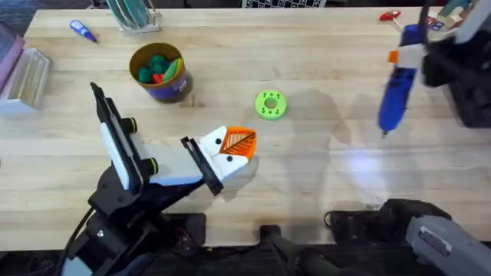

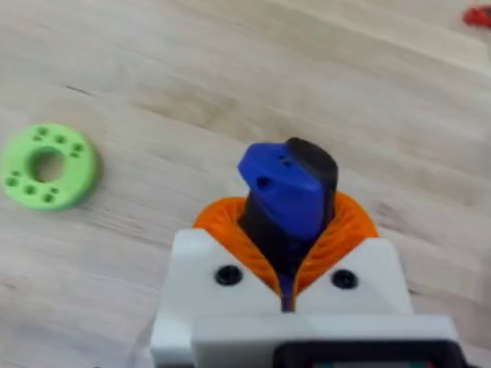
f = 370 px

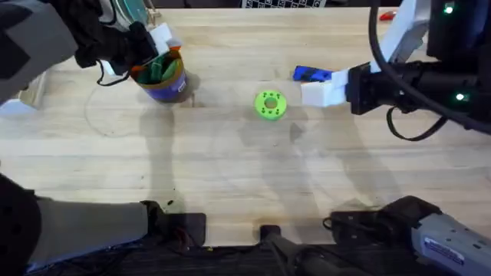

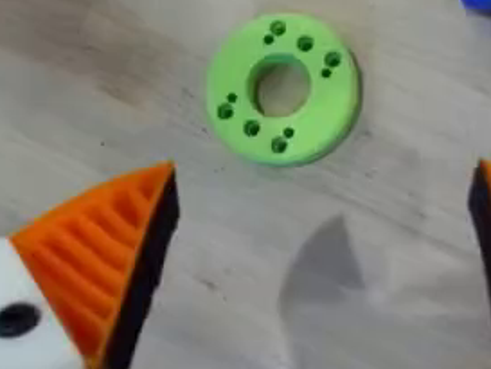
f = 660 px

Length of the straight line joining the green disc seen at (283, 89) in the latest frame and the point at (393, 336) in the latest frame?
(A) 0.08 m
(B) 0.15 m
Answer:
B
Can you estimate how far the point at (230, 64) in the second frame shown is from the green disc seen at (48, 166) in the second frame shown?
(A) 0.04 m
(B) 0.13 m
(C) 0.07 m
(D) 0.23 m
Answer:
D
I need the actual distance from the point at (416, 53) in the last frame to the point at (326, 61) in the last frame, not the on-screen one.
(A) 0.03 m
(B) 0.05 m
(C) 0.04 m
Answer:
B
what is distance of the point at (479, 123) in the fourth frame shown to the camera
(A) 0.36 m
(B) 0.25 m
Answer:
A
